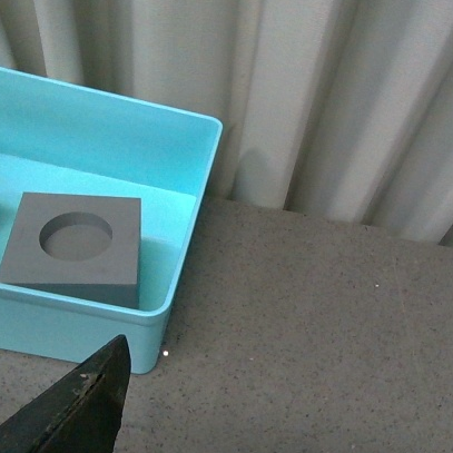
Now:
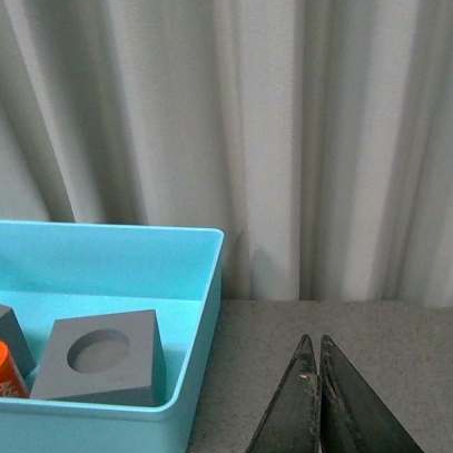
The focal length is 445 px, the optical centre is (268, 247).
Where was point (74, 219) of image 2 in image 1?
[48, 77]
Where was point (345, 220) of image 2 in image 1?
[351, 136]
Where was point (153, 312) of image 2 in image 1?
[139, 201]
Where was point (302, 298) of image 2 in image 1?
[285, 208]
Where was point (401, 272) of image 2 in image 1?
[390, 199]
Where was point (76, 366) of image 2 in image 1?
[49, 250]
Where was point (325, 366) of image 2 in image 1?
on the gripper
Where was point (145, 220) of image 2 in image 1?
[132, 94]
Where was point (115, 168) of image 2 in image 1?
[102, 20]
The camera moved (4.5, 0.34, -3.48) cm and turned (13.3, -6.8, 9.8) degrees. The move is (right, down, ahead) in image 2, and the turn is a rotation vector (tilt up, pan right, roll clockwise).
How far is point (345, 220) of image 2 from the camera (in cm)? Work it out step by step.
Same point in image 1: (351, 136)
Lens distortion: small
Without the rotation = (351, 136) rotated by (-13.3, 6.8, -9.8) degrees = (392, 223)
Disparity in x = 392 - 345 = 47 px
Pixels from centre = 392 - 268 = 124 px
Depth = (focal length · move right - pixels from centre · move ahead) / disparity = (445 · 4.5 - 124 · (-3.48)) / 47 = (2002.5 - (-431.52)) / 47 = 2434.02 / 47 = 51.8 cm
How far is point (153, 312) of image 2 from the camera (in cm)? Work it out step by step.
Same point in image 1: (139, 201)
Lens distortion: small
Without the rotation = (139, 201) rotated by (-13.3, 6.8, -9.8) degrees = (197, 322)
Disparity in x = 197 - 153 = 44 px
Pixels from centre = 197 - 268 = -71 px
Depth = (focal length · move right - pixels from centre · move ahead) / disparity = (445 · 4.5 - (-71) · (-3.48)) / 44 = (2002.5 - 247.08) / 44 = 1755.42 / 44 = 39.9 cm
